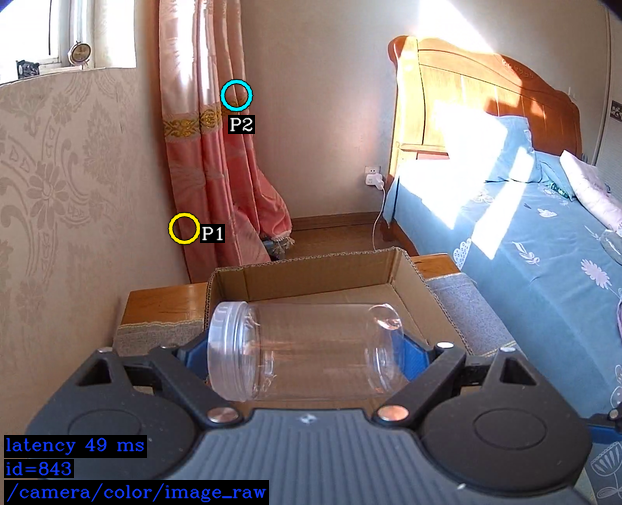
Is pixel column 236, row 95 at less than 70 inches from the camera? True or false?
true
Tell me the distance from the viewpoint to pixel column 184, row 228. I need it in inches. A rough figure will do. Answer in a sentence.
Pixel column 184, row 228 sits about 32 inches away.
